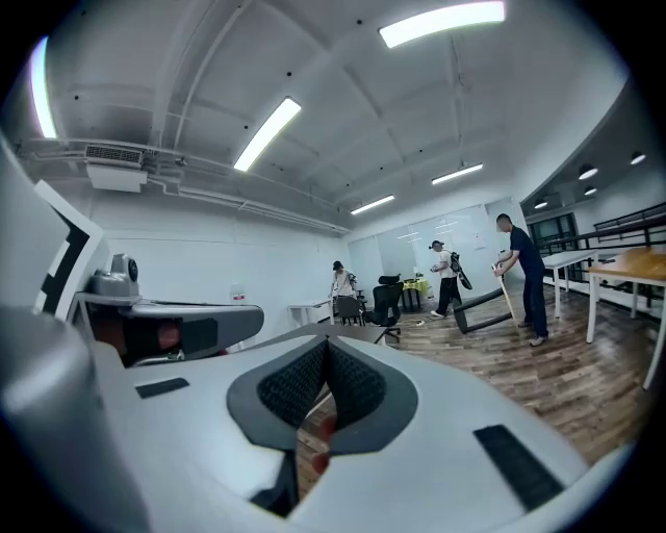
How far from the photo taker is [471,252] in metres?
3.279

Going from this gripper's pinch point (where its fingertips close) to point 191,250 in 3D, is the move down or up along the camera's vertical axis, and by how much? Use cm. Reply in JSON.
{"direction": "up", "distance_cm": 24.1}

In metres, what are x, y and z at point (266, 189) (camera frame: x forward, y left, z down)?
(3.277, 1.413, -1.633)

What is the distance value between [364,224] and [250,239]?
3.562 m

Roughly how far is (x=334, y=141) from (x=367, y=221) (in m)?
2.863

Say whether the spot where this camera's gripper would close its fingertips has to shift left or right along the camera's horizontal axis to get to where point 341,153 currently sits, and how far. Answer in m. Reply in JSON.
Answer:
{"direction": "right", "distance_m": 0.253}

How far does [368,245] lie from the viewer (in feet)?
16.482

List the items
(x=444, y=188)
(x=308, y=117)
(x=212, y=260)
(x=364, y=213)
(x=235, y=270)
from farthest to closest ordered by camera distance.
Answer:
1. (x=364, y=213)
2. (x=444, y=188)
3. (x=235, y=270)
4. (x=212, y=260)
5. (x=308, y=117)

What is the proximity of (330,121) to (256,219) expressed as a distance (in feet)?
7.787

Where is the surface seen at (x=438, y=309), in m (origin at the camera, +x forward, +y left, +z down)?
(2.842, -2.275, 0.995)

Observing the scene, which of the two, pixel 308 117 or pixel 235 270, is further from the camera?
pixel 235 270

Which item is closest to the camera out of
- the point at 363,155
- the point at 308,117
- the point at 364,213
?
the point at 308,117

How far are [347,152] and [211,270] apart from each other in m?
3.418

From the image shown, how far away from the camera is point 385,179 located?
360.5 centimetres

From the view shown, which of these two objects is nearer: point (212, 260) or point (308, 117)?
point (308, 117)

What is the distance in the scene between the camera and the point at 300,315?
11.640ft

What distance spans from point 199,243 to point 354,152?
11.241 ft

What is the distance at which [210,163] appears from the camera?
1984mm

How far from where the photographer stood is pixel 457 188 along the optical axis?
3369 millimetres

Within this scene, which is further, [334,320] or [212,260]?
[334,320]

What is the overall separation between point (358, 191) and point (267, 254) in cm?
284.1

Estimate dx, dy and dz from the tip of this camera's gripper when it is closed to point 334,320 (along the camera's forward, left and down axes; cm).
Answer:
(403.2, -14.9, 152.5)

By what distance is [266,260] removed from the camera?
10.437 ft

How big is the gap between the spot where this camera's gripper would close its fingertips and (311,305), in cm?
287.6

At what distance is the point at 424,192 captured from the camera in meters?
3.928

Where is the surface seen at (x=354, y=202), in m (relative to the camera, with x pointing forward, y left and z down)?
(4.912, -0.810, -1.928)

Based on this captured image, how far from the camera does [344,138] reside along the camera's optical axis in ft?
8.367
